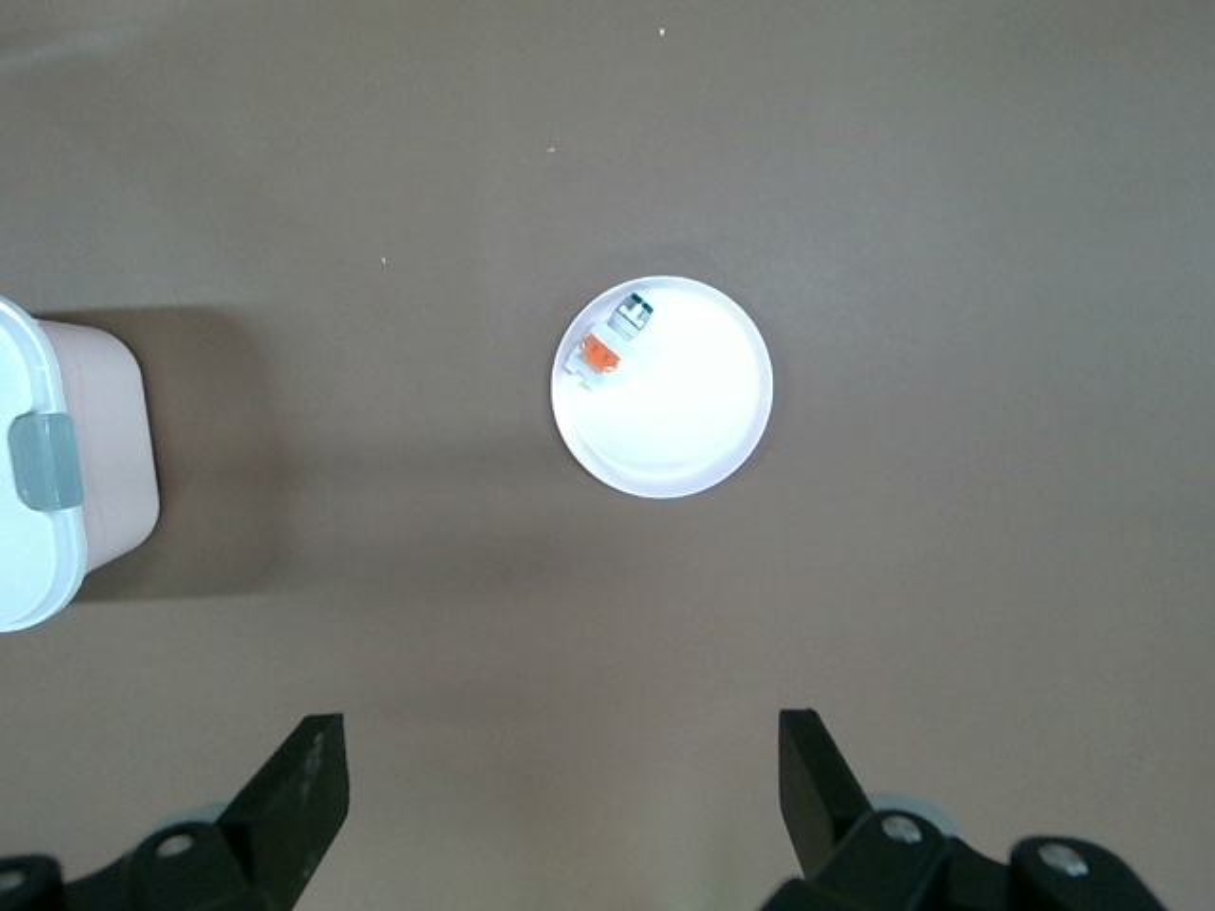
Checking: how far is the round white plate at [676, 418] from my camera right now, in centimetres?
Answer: Around 62.7 cm.
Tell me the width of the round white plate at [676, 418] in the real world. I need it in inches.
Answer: Around 7.3 in, I'd say.
